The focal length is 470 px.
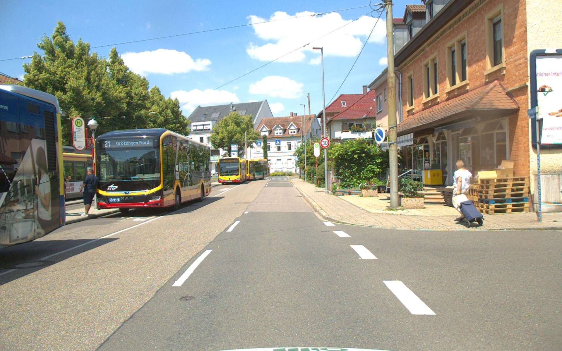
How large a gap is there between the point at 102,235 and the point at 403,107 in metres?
20.8

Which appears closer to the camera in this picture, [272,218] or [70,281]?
[70,281]

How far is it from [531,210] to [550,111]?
291 cm

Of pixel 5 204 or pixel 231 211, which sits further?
pixel 231 211

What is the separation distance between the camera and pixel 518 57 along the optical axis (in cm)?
1486

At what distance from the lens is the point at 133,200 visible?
17.5 meters

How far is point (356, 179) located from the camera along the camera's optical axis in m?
28.3

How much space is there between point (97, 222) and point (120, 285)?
10.3m

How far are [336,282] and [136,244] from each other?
5480mm

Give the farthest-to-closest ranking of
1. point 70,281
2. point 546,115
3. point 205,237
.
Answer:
point 546,115
point 205,237
point 70,281

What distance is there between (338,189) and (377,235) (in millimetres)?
16079

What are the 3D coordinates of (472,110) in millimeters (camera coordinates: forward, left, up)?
(14786, -5841, 1853)

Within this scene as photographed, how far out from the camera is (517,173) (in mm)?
15120

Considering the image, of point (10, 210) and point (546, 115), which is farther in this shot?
point (546, 115)

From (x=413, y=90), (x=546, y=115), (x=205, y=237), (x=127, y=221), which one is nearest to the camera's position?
(x=205, y=237)

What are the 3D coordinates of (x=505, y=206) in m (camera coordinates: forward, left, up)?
(14.28, -6.63, -0.98)

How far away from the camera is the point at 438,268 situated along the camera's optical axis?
7.12 metres

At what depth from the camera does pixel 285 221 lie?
14986 millimetres

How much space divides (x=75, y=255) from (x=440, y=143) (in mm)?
16620

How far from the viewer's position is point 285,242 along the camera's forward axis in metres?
9.97

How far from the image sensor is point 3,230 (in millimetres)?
7674

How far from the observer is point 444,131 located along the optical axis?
21176mm

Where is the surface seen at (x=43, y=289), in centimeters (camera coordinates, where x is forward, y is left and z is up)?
(632, 323, -149)
